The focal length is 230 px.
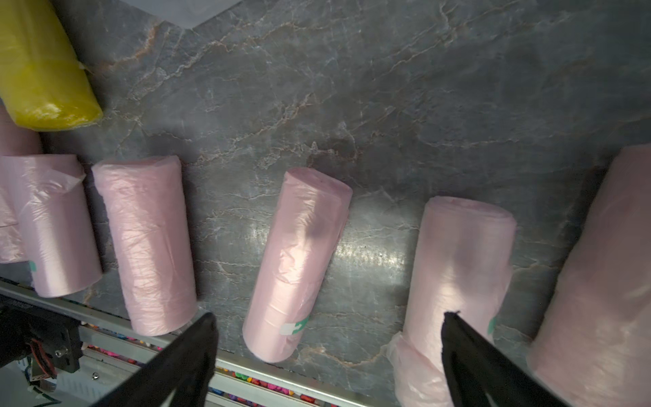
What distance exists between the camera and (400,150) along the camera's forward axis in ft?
0.524

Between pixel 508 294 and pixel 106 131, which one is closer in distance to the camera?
pixel 508 294

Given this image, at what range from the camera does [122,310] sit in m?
0.257

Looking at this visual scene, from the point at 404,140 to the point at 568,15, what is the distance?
0.344ft

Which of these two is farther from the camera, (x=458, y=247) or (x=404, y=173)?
(x=404, y=173)

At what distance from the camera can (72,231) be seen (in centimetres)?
22.3

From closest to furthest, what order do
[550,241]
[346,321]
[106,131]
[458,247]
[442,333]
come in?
[442,333]
[458,247]
[550,241]
[346,321]
[106,131]

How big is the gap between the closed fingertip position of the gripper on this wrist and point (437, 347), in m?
0.084

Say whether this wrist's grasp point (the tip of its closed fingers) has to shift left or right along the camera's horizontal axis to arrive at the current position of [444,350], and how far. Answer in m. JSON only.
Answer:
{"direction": "right", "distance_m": 0.048}

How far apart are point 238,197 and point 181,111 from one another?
0.273 ft

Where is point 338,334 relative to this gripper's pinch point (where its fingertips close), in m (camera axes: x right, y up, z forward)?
(0.010, -0.060, 0.103)

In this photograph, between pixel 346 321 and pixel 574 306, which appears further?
pixel 346 321

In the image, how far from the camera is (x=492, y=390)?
0.066 meters

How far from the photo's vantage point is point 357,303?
189 mm

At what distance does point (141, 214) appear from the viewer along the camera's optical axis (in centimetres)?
16.8

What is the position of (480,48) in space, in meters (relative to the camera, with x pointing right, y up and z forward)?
(0.094, 0.085, 0.139)

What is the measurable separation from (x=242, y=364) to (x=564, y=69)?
0.333 metres

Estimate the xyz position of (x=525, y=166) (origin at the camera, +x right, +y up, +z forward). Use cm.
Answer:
(12.6, 1.9, 14.5)

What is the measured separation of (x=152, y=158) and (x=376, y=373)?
0.254 meters

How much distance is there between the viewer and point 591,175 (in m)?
0.138

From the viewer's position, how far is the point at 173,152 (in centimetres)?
20.3

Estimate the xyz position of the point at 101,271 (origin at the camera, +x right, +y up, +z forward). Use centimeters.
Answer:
(-24.8, -7.5, 25.0)

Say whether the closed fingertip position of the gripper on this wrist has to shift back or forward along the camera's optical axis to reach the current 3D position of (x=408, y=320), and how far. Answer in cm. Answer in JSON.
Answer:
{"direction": "forward", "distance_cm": 5.7}

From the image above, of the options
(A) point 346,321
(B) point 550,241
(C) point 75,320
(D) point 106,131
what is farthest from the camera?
(C) point 75,320

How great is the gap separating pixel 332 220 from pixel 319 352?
133mm

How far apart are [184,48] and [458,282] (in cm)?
25.0

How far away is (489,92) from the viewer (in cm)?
14.2
